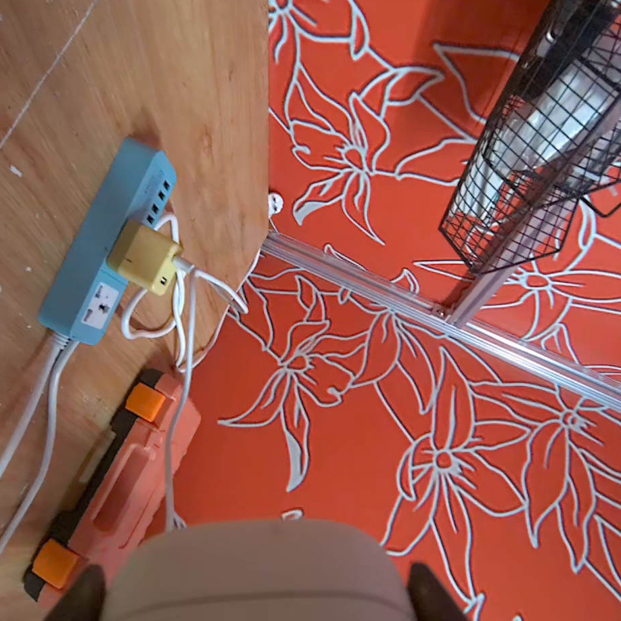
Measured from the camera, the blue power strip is 35.5 cm away.
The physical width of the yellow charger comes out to 5.2 cm.
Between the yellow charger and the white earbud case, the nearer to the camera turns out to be the white earbud case.
